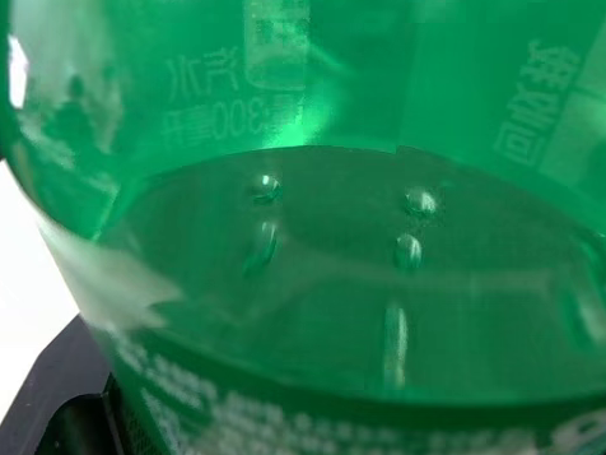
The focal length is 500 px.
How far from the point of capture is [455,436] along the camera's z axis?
49 millimetres

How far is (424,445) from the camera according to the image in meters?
0.050

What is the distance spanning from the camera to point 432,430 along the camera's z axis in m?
0.049

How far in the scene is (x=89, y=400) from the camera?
63 mm

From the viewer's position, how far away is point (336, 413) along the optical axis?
0.049 meters

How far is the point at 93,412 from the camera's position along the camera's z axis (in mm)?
62

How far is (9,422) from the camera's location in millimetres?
61
